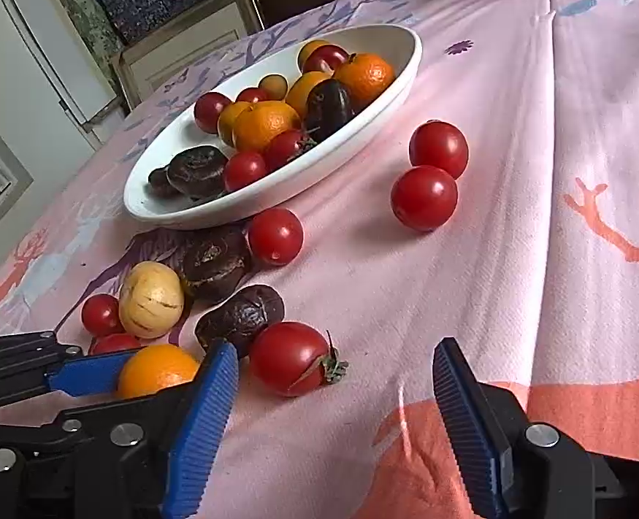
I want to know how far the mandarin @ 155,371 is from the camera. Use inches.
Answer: 6.6 in
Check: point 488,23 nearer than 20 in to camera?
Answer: yep
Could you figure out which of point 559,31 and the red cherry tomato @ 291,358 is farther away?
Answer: point 559,31
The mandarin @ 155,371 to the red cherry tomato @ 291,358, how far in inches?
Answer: 2.2 in
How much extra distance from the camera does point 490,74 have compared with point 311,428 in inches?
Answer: 4.8 in
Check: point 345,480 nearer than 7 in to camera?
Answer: yep
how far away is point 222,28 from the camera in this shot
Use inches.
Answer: 49.9 in
